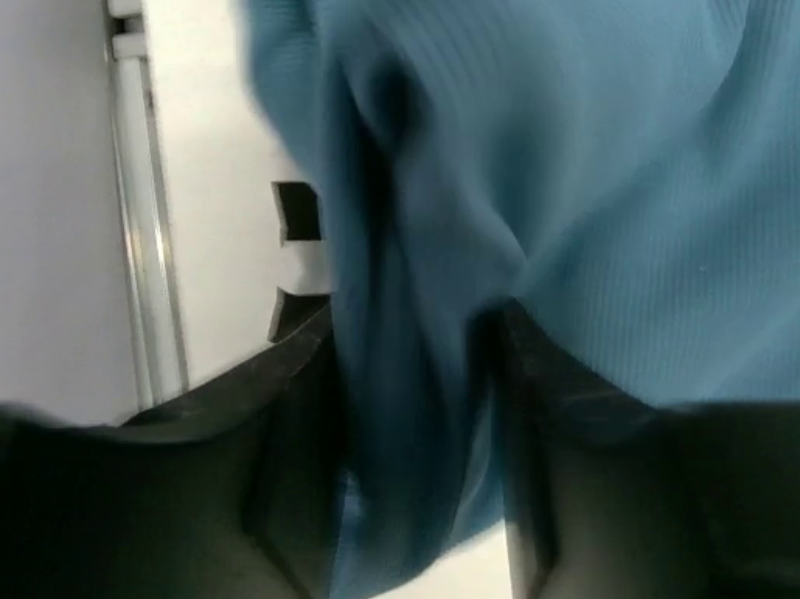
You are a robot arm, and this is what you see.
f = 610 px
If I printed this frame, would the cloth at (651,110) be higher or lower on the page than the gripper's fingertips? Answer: Higher.
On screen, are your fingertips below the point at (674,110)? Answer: Yes.
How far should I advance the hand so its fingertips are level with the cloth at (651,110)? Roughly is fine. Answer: Roughly 2 in.
